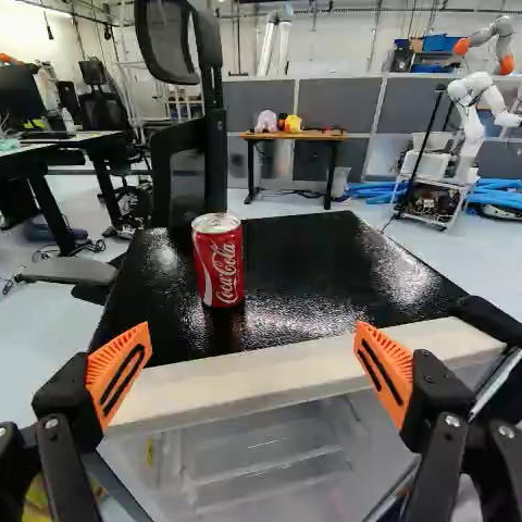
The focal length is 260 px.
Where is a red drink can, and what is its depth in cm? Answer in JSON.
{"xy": [219, 261], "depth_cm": 28.6}
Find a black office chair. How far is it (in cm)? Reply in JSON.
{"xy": [190, 162], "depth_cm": 67.1}
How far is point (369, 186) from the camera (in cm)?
296.8
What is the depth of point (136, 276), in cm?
40.3
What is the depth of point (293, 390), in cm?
23.7
